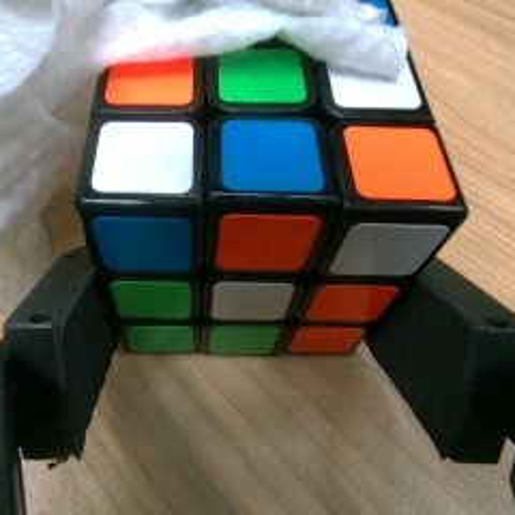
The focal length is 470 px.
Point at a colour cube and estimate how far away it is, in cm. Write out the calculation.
Pixel: (271, 207)
Endpoints: (78, 203), (459, 193)
Apparent size = √((459 - 78)² + (203 - 193)²) = 381 px
Real size ≈ 4.9 cm
Depth = focal length · real size / apparent size = 470 · 4.9 / 381 = 6.0 cm
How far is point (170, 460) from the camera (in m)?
0.100
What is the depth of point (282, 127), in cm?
6.5
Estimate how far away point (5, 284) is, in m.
0.097
